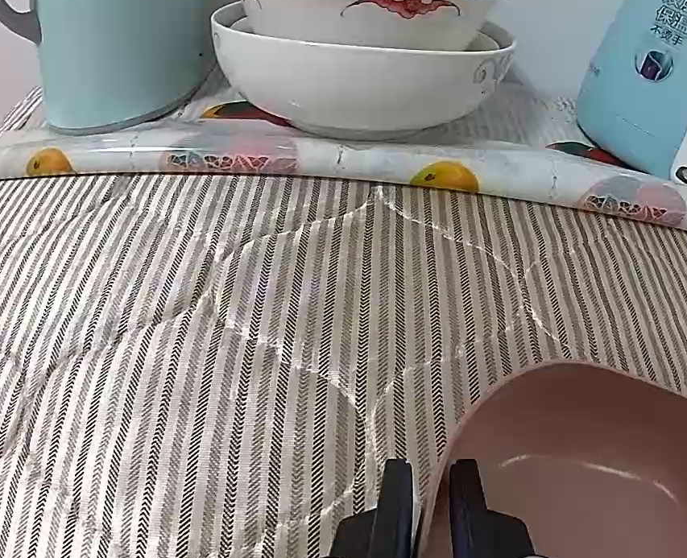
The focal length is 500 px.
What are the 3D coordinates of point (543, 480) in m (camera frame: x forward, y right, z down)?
(0.139, 0.063, 0.064)

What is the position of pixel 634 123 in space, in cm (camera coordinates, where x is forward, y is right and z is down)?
(30.0, 20.1, -12.0)

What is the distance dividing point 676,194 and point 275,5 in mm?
270

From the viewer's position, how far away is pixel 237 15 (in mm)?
285

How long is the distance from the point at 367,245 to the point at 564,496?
15.6 cm

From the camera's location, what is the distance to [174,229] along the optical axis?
10.01 inches

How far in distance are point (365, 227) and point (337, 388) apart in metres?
0.10

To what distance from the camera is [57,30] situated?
0.26m

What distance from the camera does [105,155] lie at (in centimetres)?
27.2

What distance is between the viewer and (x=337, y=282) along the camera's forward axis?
0.23 metres

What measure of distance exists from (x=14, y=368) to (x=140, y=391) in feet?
0.24

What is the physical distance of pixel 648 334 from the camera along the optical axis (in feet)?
0.73

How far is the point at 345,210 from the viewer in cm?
26.9

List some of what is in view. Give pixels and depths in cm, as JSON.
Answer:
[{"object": "fruit-print mat", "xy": [355, 159], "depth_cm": 26.9}, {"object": "pink squarish plate", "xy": [605, 514], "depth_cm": 13.2}]

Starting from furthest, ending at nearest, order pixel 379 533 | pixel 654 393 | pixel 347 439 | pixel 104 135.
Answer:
pixel 104 135
pixel 347 439
pixel 654 393
pixel 379 533

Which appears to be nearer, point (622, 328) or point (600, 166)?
point (622, 328)

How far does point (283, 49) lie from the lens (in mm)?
229

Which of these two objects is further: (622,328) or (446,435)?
(622,328)
